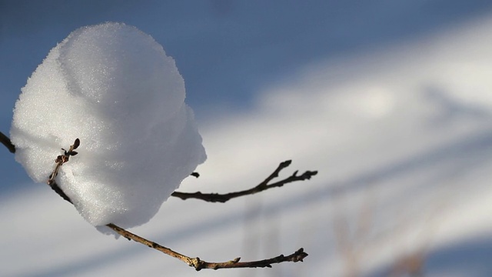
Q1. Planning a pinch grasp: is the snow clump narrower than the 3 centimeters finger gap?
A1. No.

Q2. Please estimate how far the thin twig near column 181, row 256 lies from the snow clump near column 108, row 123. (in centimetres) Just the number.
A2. 6.2

